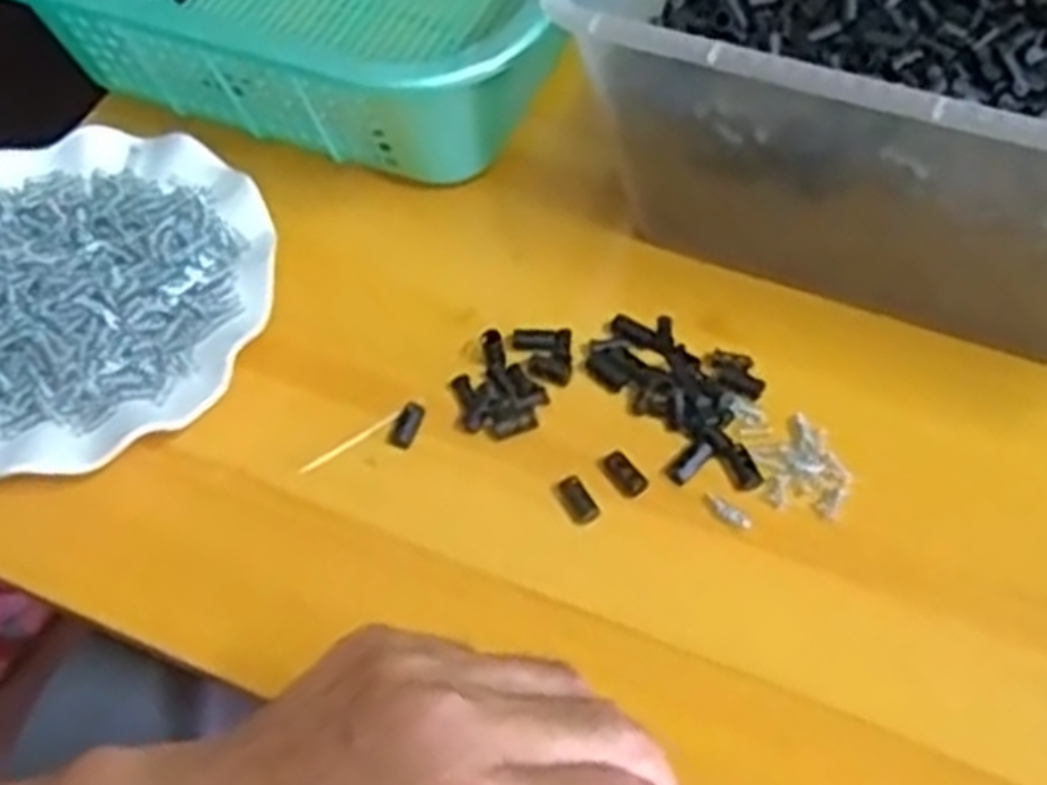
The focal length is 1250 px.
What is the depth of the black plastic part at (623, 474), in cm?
49.1
